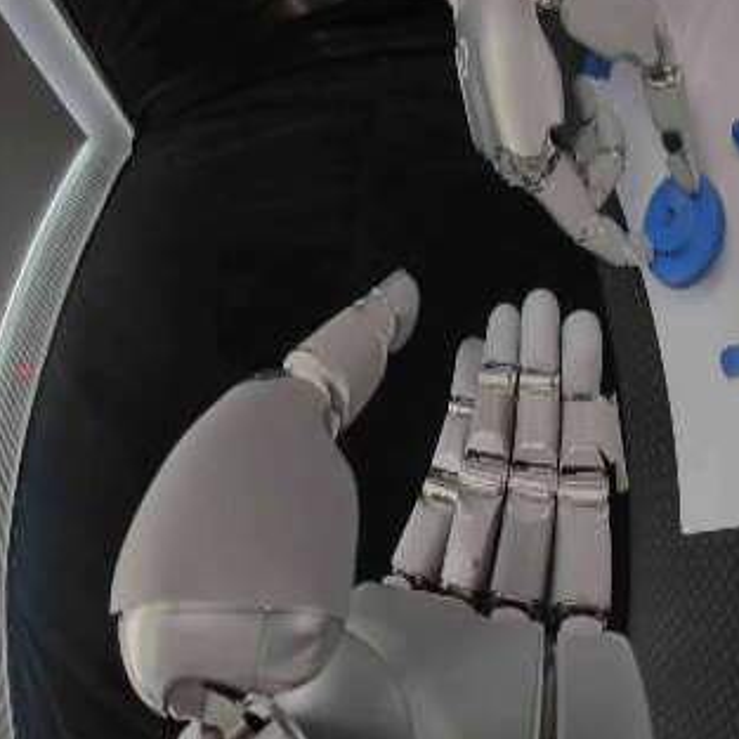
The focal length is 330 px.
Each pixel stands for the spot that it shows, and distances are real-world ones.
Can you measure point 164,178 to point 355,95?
82 cm

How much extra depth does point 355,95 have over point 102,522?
52 cm

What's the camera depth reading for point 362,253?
75 cm

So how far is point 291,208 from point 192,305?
35 cm

